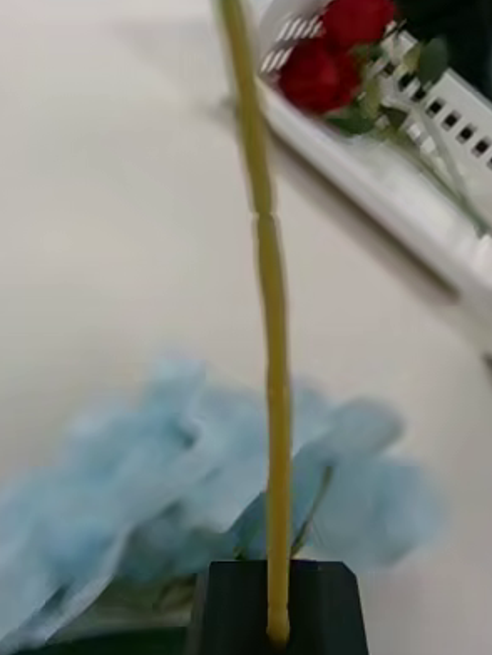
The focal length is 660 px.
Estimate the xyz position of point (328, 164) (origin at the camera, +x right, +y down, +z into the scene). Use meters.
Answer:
(0.077, -0.153, 0.598)

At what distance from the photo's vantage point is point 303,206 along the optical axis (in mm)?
580

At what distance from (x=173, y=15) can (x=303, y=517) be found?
0.62 metres

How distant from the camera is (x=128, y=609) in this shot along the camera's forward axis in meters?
0.24

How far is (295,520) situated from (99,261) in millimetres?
213

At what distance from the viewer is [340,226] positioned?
23.41 inches

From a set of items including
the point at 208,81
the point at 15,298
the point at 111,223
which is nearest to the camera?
the point at 15,298

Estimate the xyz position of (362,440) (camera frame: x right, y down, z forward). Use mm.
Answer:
(44, 42, 254)

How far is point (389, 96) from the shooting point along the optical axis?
72.8 cm

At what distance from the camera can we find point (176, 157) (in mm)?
517

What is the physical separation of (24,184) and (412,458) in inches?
11.98

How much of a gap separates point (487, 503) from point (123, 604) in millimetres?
296

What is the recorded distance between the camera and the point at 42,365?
331 millimetres

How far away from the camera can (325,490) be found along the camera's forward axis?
0.831 ft

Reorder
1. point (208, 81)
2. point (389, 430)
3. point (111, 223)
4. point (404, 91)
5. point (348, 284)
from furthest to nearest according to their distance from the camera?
point (404, 91)
point (208, 81)
point (348, 284)
point (111, 223)
point (389, 430)

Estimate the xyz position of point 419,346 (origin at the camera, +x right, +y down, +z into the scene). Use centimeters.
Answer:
(14.2, 1.5, 53.5)

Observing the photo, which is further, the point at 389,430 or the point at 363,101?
the point at 363,101

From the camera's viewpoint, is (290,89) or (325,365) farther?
(290,89)

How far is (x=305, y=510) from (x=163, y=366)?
0.252 ft

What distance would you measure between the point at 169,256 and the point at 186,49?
0.34 meters

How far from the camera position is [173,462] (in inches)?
8.88

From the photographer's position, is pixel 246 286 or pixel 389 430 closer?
pixel 389 430

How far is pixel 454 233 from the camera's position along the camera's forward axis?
2.327 ft
